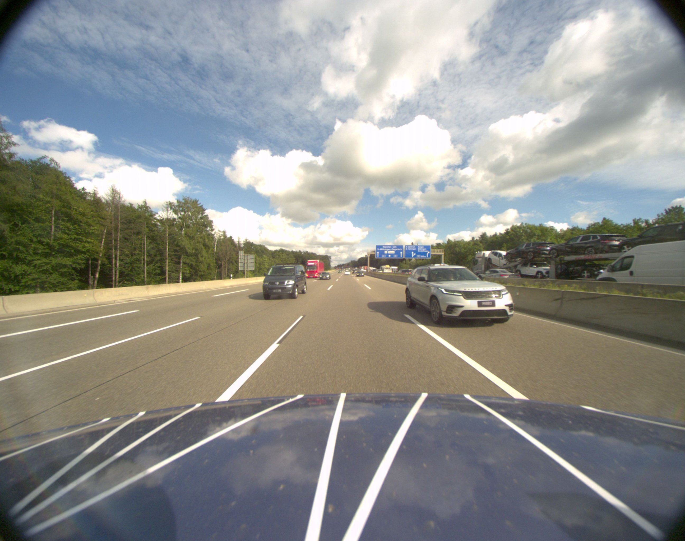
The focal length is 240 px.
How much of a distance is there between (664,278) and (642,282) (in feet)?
2.37

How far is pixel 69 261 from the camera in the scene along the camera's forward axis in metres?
31.3

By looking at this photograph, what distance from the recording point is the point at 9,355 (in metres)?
5.26

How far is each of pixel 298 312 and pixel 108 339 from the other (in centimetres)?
555

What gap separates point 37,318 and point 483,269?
116 ft

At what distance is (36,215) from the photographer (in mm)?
29910

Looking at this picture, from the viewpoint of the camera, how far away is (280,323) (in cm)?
796

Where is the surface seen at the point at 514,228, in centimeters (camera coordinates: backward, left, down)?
(-5298, -3758, -985)

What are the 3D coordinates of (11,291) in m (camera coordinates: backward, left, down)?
(-29.78, 41.19, 2.26)

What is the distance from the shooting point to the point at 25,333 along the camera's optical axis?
735 cm

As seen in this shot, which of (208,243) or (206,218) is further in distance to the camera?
(206,218)

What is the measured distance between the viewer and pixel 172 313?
10.3 m

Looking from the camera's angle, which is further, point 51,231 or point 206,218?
point 206,218

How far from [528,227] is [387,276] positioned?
124ft

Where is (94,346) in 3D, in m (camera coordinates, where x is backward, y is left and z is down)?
(-5.82, 6.04, 1.77)

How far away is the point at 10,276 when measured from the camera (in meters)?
29.4

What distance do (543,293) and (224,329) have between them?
1021cm

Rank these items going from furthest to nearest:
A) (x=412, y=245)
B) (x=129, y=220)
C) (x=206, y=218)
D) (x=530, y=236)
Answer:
(x=412, y=245), (x=206, y=218), (x=530, y=236), (x=129, y=220)

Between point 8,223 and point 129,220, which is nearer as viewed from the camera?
point 8,223

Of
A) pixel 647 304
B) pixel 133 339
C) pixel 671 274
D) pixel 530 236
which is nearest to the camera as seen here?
pixel 647 304

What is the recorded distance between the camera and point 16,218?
29.6 metres

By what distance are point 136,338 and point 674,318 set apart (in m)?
12.2

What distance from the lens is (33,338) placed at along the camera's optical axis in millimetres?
6748
